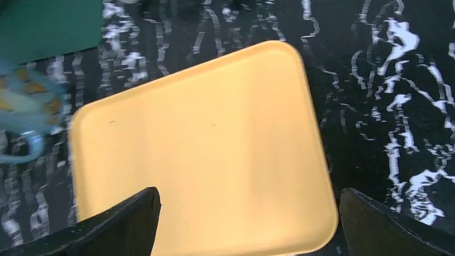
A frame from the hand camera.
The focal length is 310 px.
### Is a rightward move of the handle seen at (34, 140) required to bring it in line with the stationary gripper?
yes

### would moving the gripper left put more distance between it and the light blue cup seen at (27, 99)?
no

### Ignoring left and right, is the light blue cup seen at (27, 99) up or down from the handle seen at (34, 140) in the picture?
up

